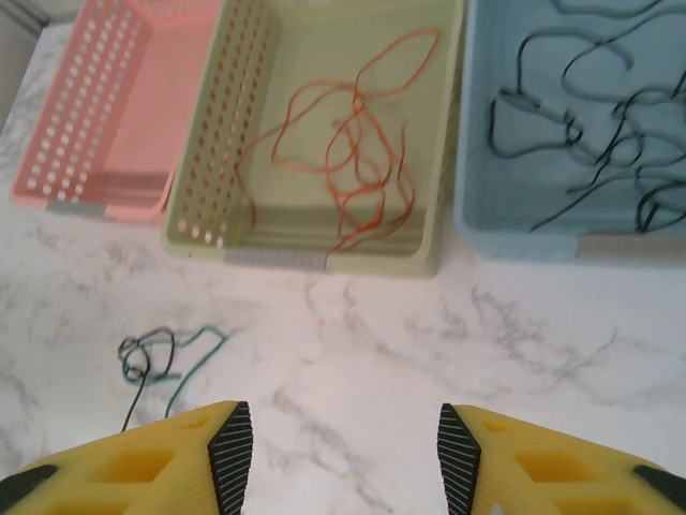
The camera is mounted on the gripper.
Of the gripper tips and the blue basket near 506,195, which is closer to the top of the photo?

The blue basket near 506,195

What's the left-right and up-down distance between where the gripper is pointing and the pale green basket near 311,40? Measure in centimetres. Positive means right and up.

-3.6, 8.7

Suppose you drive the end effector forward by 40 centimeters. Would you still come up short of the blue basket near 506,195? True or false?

False

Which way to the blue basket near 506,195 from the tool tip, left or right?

right

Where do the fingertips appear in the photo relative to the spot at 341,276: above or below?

Below

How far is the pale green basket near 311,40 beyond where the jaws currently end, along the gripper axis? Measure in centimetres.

41.7

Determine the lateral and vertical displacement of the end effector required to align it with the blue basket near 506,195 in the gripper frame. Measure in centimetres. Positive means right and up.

12.0, -2.2

